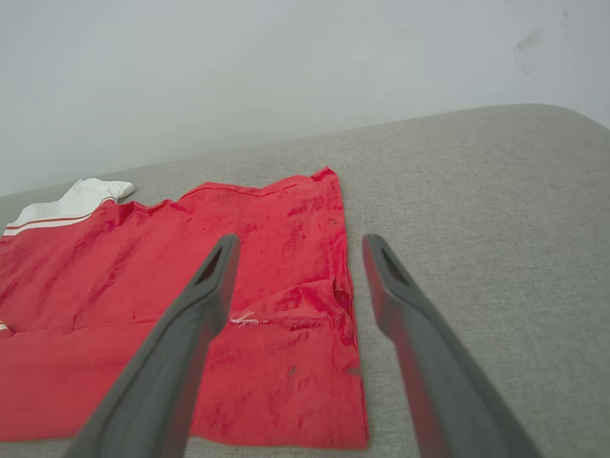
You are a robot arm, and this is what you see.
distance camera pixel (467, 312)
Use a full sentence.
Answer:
The camera is separated from pixel (467, 312) by 20.2cm.
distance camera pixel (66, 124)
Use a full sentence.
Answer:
The camera is separated from pixel (66, 124) by 60.7cm.
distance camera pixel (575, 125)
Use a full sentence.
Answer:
The camera is separated from pixel (575, 125) by 35.0cm.
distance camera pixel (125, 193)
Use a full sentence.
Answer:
The camera is separated from pixel (125, 193) by 39.6cm.
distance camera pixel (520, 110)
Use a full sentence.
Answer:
The camera is separated from pixel (520, 110) by 39.8cm.
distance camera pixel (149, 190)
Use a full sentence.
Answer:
The camera is separated from pixel (149, 190) by 39.5cm.
